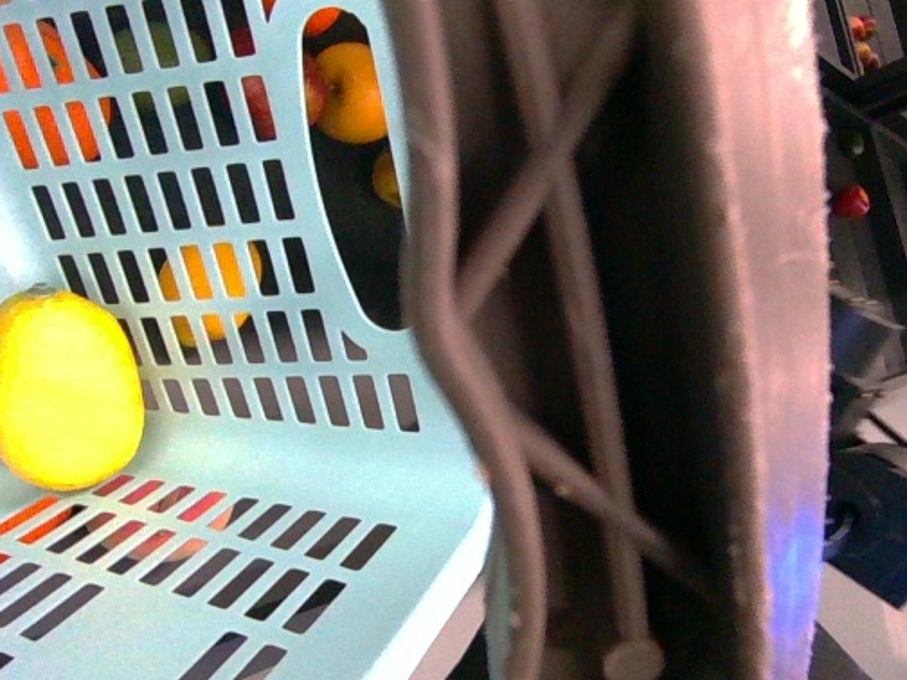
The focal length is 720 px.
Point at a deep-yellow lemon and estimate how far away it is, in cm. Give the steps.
Location: (58, 387)
Edges: (65, 290), (65, 492)
Span in the image = 492 − 290 = 202 px
Physical span ≈ 7.9 cm
Depth = focal length × physical span / span in the image = 720 × 7.9 / 202 = 28.2 cm
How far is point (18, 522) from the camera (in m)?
0.27
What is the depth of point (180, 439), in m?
0.30
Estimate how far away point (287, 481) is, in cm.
28.5
